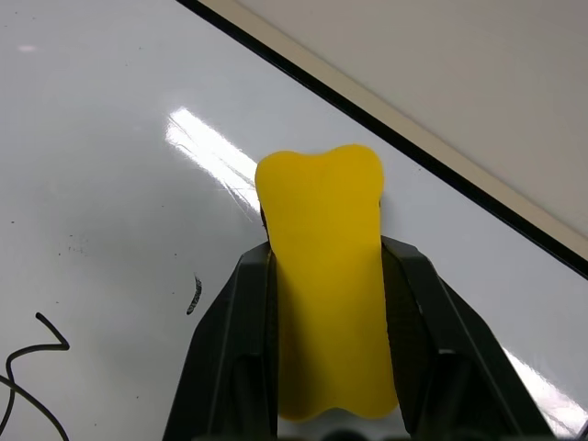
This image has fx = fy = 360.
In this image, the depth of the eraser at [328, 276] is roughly 9 cm.
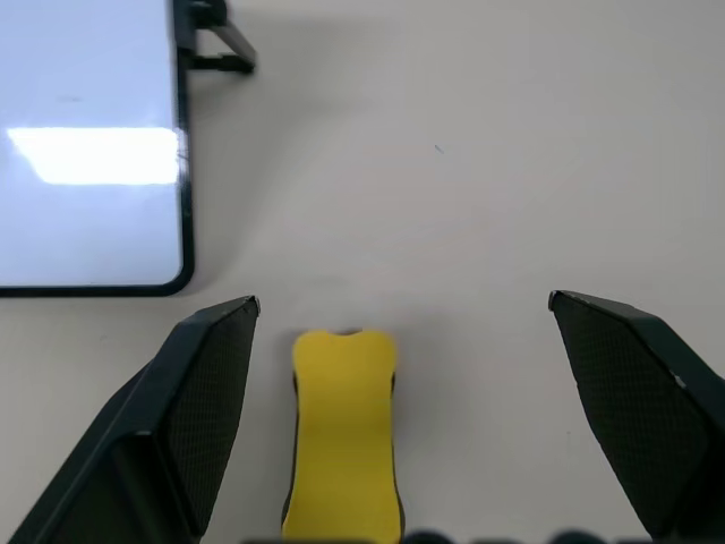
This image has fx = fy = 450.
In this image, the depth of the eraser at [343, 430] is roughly 15 cm.
